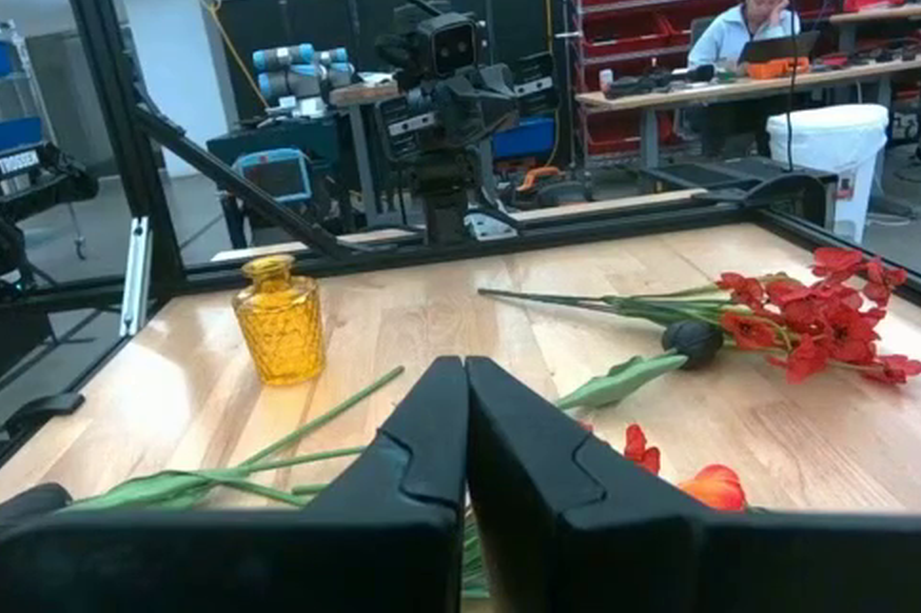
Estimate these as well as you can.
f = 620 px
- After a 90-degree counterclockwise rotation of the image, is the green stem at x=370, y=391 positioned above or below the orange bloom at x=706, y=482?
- Below
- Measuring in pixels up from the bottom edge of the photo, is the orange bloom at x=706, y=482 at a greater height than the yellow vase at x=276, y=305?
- No
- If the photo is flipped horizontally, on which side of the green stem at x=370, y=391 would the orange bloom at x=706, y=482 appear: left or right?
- Left
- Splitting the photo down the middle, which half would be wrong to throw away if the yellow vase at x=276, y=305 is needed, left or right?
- Left
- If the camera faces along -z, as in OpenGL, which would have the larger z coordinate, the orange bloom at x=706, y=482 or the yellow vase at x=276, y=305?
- The orange bloom
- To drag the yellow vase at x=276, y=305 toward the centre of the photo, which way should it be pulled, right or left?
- Right
